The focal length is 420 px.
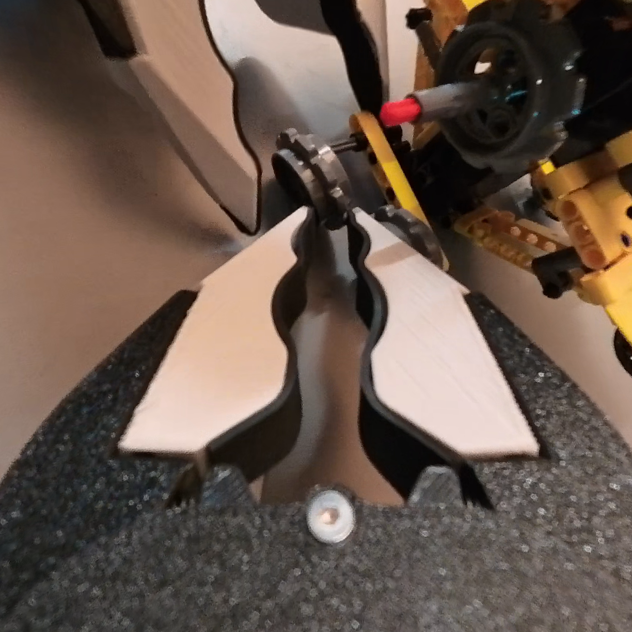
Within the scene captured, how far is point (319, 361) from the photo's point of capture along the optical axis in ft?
0.520

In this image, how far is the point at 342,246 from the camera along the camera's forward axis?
0.551 feet

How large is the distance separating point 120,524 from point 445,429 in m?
0.048

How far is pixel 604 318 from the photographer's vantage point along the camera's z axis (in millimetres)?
209

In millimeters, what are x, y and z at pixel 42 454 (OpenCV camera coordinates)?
(-40, 19, 69)

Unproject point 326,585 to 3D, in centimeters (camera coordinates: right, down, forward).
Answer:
(0.2, 2.9, 5.2)

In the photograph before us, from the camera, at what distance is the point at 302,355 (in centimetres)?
15.7

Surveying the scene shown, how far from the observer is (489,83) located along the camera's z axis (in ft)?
0.285

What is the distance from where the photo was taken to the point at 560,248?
0.435 ft

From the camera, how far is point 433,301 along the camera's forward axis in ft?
0.301

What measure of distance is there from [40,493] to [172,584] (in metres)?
0.026

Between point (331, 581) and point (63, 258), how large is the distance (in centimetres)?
12.8

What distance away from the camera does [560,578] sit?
0.051m

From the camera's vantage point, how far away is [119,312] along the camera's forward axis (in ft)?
0.460

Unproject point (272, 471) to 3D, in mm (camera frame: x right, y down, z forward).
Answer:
(-13, 49, 148)
